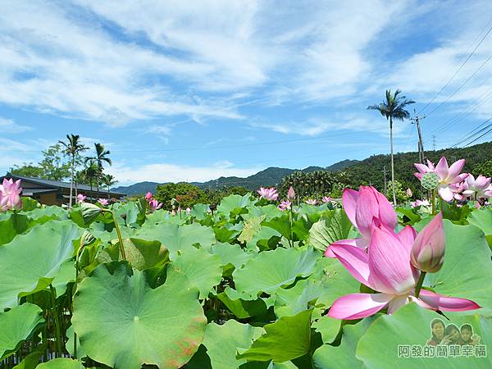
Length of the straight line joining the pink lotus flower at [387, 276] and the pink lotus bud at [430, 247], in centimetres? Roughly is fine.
roughly 9 cm
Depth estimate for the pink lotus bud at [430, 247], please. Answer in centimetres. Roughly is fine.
roughly 103 cm
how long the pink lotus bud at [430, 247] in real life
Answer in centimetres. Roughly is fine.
roughly 10 cm
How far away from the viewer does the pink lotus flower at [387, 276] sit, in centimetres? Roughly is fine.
roughly 106 cm
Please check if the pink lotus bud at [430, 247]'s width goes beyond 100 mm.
nope
